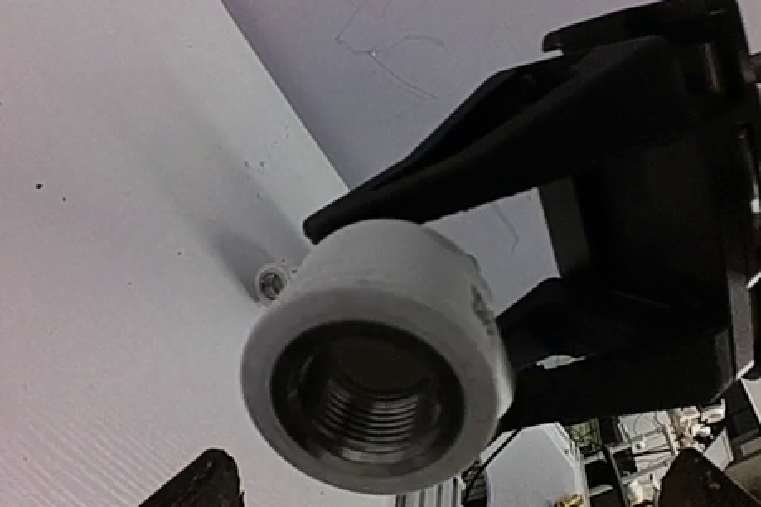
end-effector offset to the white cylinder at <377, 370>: left: 0.013 m, up: 0.026 m, forward: 0.002 m
